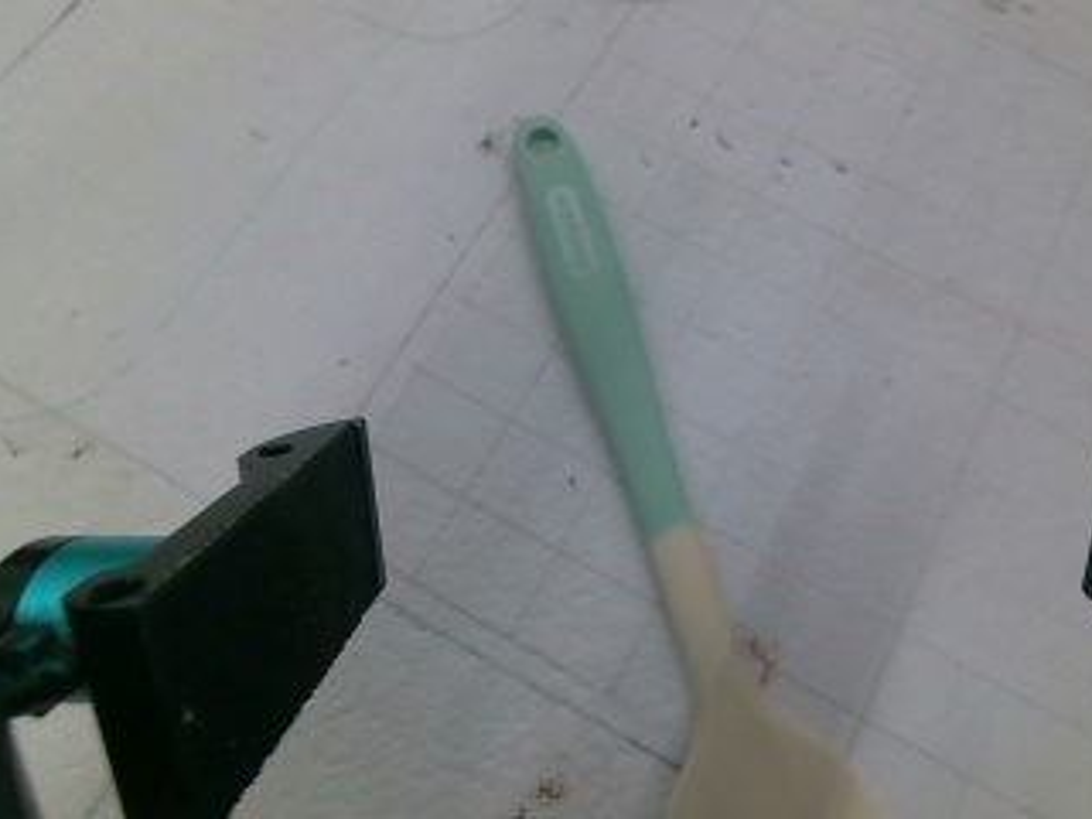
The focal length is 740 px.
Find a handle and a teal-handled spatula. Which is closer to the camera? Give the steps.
Handle: pixel (585, 281), depth ≈ 17.4 cm
Teal-handled spatula: pixel (762, 772), depth ≈ 14.7 cm
Compare the depths: 14.7 < 17.4
Closer: teal-handled spatula
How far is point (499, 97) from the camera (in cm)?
18.9
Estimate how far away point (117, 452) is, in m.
0.158
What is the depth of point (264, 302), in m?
0.170
